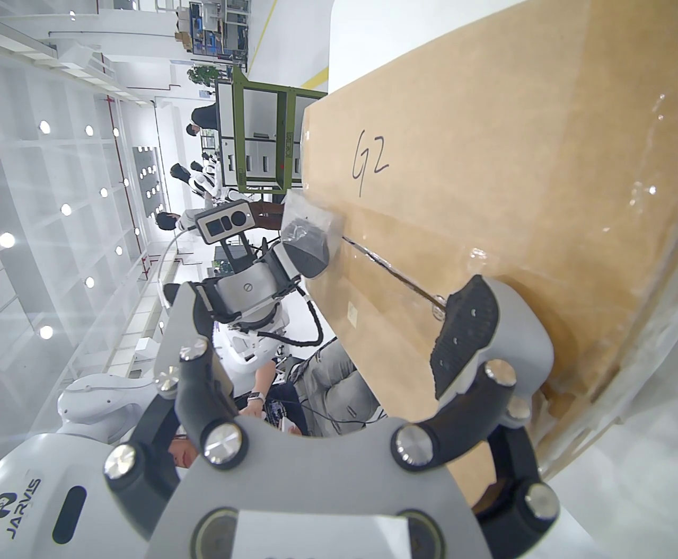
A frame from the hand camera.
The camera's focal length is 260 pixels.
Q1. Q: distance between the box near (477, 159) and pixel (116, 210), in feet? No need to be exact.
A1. ~24 ft

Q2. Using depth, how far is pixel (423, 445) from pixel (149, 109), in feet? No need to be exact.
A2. ~25 ft

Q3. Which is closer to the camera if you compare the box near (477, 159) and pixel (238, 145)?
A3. the box near (477, 159)

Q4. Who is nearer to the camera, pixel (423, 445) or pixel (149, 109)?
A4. pixel (423, 445)

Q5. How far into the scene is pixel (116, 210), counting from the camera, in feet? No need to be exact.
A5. ~17 ft

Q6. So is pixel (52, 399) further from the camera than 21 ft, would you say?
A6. nope

